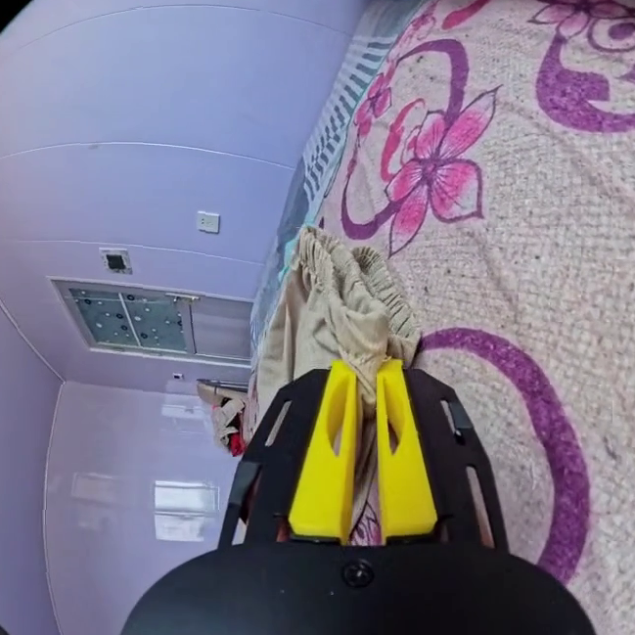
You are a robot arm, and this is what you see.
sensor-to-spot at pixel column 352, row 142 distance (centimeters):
35
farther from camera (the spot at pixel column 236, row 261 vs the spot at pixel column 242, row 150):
spot at pixel column 236, row 261
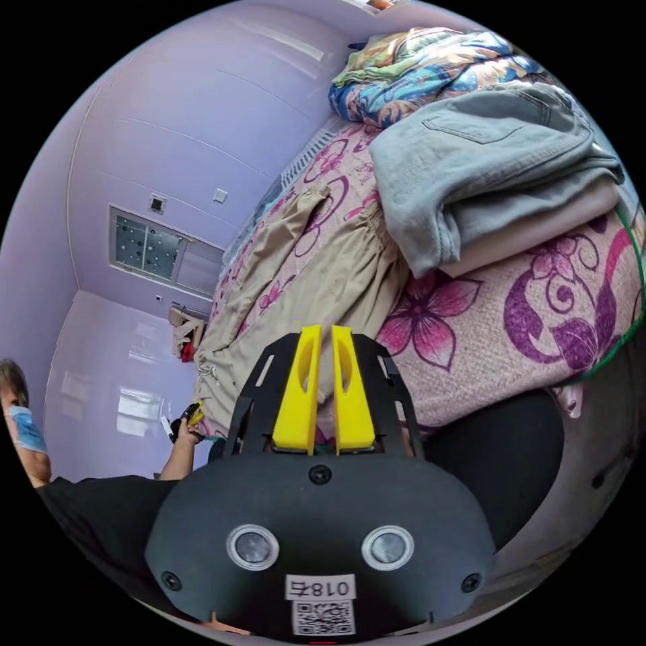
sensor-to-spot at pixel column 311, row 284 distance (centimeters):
32
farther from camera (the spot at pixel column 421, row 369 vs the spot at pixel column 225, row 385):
spot at pixel column 225, row 385
